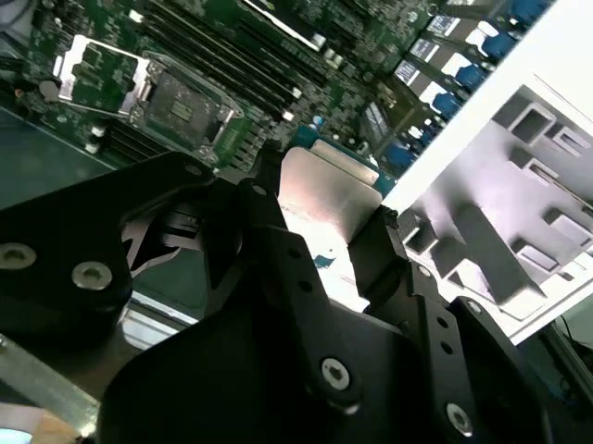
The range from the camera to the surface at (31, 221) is 0.068 m.
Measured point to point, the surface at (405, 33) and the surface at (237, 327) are 0.314 m apart.
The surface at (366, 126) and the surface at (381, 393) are 0.274 m apart.
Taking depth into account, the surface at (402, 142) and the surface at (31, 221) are 0.218 m apart.
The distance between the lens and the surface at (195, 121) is 0.354 m.
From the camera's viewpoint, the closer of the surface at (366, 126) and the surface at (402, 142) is the surface at (402, 142).
